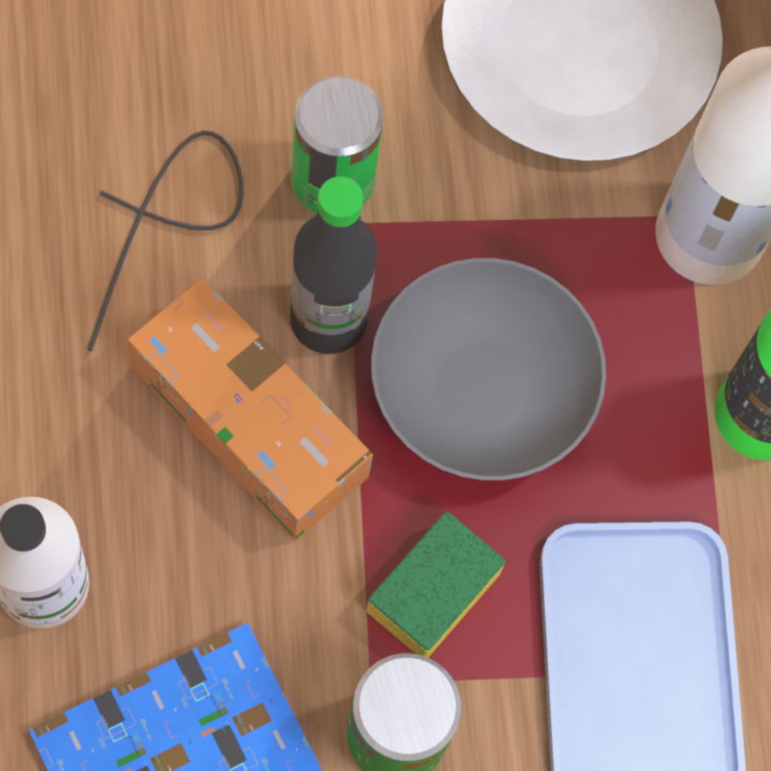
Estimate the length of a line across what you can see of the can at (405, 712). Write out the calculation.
True size ≈ 7.5 cm
Edge pixels: (350, 712), (460, 712)
Size in the image = 460 - 350 = 110 px
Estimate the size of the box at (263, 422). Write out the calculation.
True size ≈ 19.4 cm
Edge pixels: (160, 312), (338, 502)
Size in the image = √((338 - 160)² + (502 - 312)²) = 260 px
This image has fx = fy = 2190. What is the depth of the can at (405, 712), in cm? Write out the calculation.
Depth = focal length · true size / size in the image = 2190 · 7.5 / 110 = 149.3 cm
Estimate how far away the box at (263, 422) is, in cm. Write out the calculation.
Depth = focal length · true size / size in the image = 2190 · 19.4 / 260 = 163.4 cm
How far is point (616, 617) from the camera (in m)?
1.637
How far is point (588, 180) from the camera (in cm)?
175.7
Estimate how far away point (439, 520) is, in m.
1.617
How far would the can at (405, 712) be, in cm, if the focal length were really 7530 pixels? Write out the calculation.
Depth = focal length · true size / size in the image = 7530 · 7.5 / 110 = 513.4 cm
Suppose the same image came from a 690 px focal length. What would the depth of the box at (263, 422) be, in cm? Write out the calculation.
Depth = focal length · true size / size in the image = 690 · 19.4 / 260 = 51.5 cm
